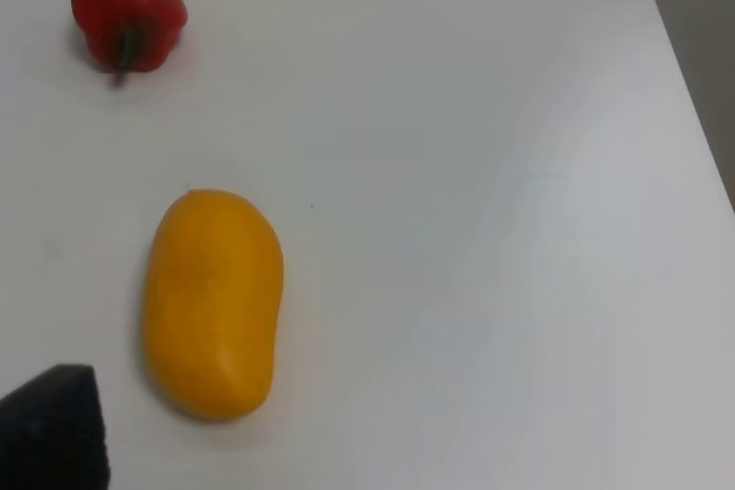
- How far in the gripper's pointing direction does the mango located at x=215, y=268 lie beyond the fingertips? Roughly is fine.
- ~9 inches
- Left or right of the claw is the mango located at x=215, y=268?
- left
